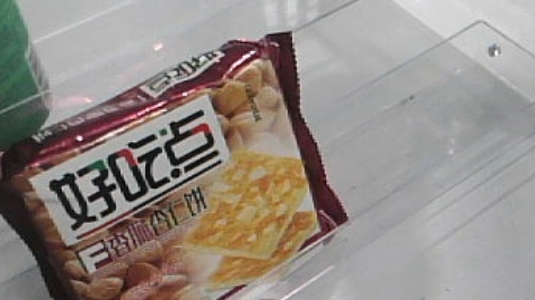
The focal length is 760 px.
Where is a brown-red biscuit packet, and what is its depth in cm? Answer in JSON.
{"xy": [189, 178], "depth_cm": 32.9}
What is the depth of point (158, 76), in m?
0.332
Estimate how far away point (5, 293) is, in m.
0.399
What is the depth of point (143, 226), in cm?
32.5
